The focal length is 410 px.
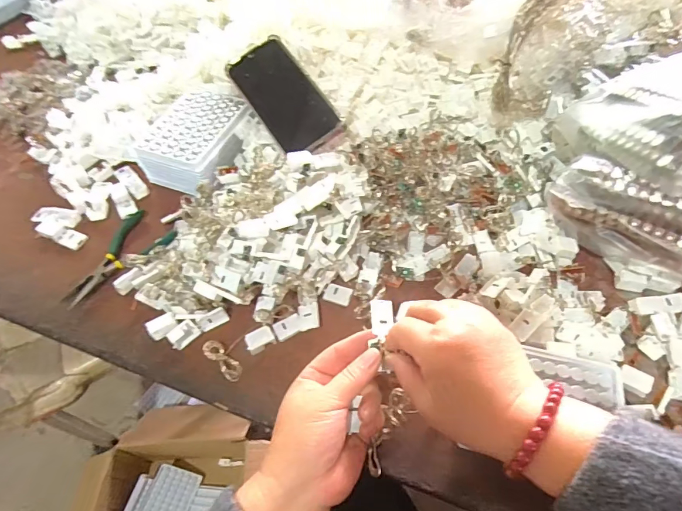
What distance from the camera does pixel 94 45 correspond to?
27.73 inches

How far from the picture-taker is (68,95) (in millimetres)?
655

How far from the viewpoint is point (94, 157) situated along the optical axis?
562 millimetres

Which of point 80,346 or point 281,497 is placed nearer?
point 281,497

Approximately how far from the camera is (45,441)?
3.656 feet

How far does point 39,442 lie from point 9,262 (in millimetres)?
894

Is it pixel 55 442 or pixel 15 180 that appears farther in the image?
pixel 55 442

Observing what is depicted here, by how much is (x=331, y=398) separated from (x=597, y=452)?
0.539ft

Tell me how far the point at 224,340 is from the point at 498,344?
265mm

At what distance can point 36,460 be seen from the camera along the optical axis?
3.633 feet

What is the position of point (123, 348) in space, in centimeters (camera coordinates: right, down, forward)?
(-21.1, 9.2, 41.7)

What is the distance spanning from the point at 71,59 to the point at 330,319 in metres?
0.66

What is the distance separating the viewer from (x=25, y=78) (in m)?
0.69

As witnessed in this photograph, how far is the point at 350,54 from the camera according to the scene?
21.56 inches

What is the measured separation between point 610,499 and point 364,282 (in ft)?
0.89

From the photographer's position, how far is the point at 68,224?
505 mm

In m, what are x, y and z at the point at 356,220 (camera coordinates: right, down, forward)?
(0.018, -0.038, 0.438)

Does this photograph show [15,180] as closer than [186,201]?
No

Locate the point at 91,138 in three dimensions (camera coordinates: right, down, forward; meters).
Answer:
(-0.332, -0.158, 0.574)

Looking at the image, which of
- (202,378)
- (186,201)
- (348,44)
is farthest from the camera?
(348,44)

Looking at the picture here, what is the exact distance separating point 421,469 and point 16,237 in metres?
0.51

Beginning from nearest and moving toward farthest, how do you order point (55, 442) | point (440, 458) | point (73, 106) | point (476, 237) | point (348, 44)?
1. point (440, 458)
2. point (476, 237)
3. point (348, 44)
4. point (73, 106)
5. point (55, 442)

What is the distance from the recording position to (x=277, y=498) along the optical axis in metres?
0.27
